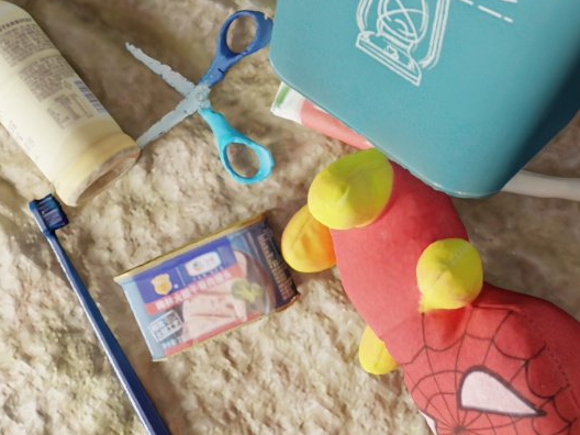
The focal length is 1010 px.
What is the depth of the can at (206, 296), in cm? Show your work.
Opposite edges: (136, 321), (283, 258)
Real size ≈ 9.8 cm
Apparent size = √((283 − 136)² + (321 − 258)²) = 160 px
Depth = focal length × real size ÷ apparent size = 1010 × 9.8 ÷ 160 = 61.9 cm
